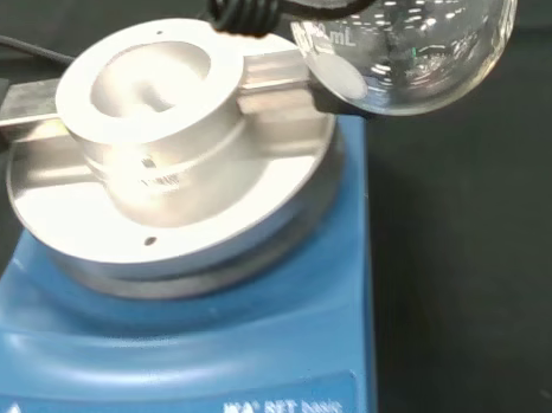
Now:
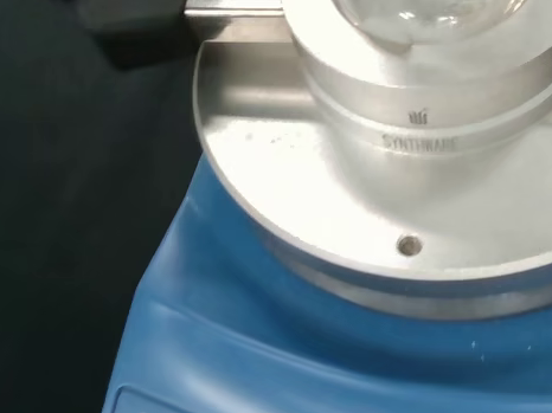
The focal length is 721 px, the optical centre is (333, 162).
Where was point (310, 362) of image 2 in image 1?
[104, 343]
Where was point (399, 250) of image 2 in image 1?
[145, 244]
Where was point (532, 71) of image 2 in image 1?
[212, 124]
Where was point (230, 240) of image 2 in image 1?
[45, 280]
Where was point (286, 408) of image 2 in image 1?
[86, 374]
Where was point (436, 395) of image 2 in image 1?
[187, 341]
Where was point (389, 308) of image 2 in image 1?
[153, 294]
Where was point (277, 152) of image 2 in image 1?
[66, 205]
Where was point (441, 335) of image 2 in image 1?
[192, 307]
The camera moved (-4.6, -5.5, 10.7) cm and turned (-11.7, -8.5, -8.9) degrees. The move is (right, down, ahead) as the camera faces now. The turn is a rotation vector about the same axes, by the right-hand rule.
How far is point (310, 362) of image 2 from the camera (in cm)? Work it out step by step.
Same point in image 1: (104, 343)
Lens distortion: small
Corrected for the turn = (104, 343) rotated by (11.7, 8.5, 8.9) degrees = (209, 162)
Parallax in y = 162 - 362 = -200 px
Pixels from centre = 162 - 162 = 0 px
Depth = (focal length × move down - pixels from centre × move ahead) / parallax = (721 × (-5.5) - 0 × 10.7) / (-200) = (-3965.5 - 0) / (-200) = -3965.5 / (-200) = 19.8 cm
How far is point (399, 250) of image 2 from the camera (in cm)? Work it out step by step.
Same point in image 1: (145, 244)
Lens distortion: small
Corrected for the turn = (145, 244) rotated by (11.7, 8.5, 8.9) degrees = (257, 75)
Parallax in y = 75 - 250 = -175 px
Pixels from centre = 75 - 162 = -87 px
Depth = (focal length × move down - pixels from centre × move ahead) / parallax = (721 × (-5.5) - (-87) × 10.7) / (-175) = (-3965.5 - (-930.9)) / (-175) = -3034.6 / (-175) = 17.3 cm
